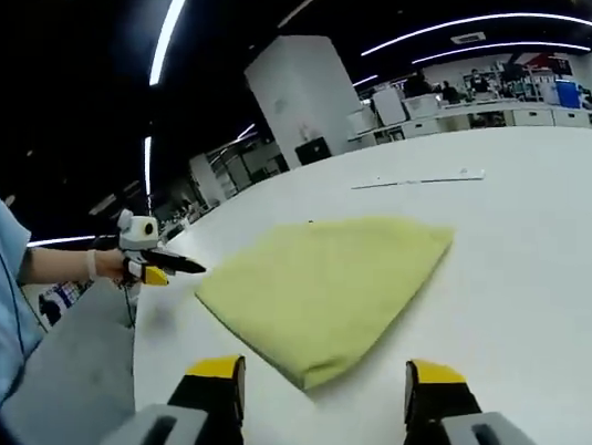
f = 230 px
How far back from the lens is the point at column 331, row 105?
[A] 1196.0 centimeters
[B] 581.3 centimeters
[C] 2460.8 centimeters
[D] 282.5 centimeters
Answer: [D] 282.5 centimeters
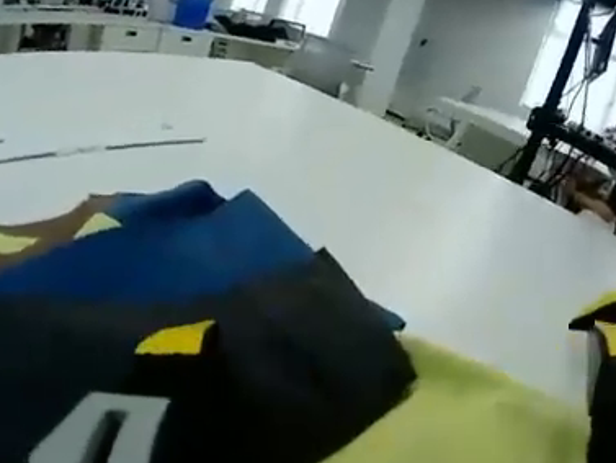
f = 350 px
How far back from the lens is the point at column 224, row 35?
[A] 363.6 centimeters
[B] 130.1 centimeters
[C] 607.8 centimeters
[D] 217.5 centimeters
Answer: [D] 217.5 centimeters
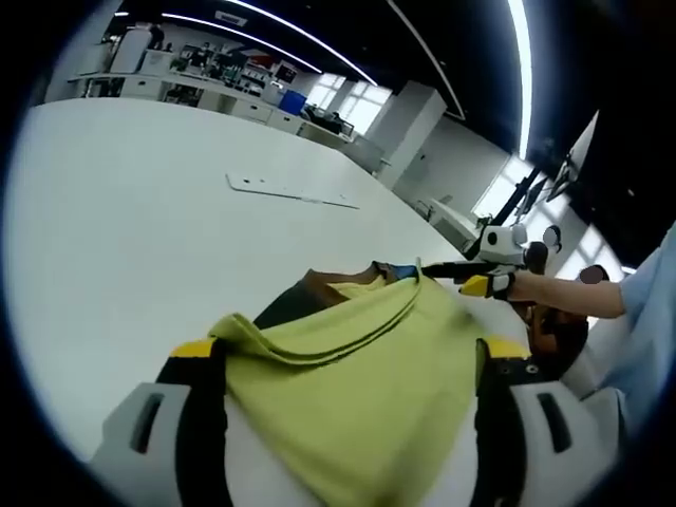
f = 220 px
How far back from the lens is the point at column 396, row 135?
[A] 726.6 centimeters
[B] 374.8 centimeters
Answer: [B] 374.8 centimeters
